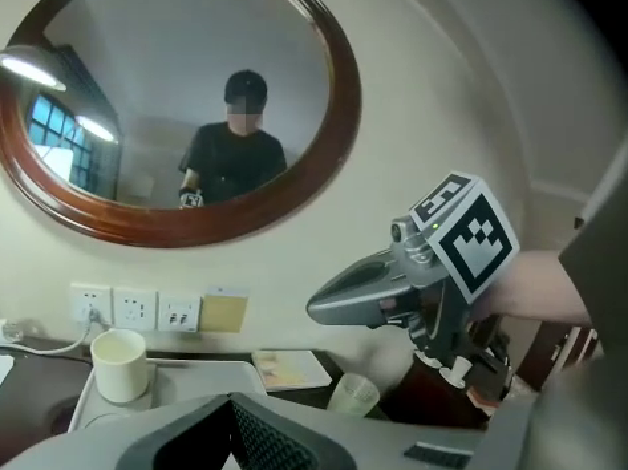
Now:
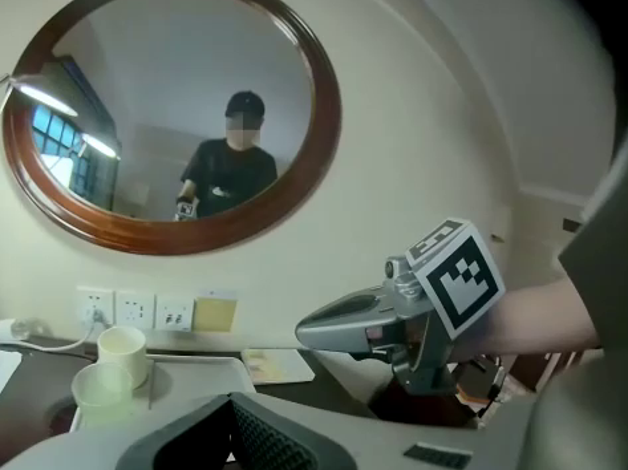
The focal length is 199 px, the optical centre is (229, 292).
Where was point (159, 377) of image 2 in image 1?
[162, 384]
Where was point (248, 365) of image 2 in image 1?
[260, 369]
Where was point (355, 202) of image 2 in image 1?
[373, 192]
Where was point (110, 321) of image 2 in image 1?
[108, 322]
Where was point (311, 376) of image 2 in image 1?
[327, 381]
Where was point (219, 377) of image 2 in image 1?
[228, 382]
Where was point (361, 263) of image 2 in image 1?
hidden
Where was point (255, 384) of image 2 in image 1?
[268, 390]
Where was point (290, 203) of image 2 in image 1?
[306, 191]
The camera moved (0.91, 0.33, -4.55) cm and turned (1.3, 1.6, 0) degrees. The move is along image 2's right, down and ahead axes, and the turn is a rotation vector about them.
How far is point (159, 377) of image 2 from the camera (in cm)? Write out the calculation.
In image 1: (162, 384)
Lens distortion: too large to triangulate
Estimated depth ≈ 38.1 cm
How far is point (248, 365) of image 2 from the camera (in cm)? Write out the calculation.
In image 1: (260, 369)
Lens distortion: small
With the camera's turn undone = (260, 369) rotated by (-1.3, -1.6, 0) degrees = (255, 374)
Parallax in y = 374 - 365 = 9 px, too small to triangulate
Estimated depth ≈ 47.8 cm
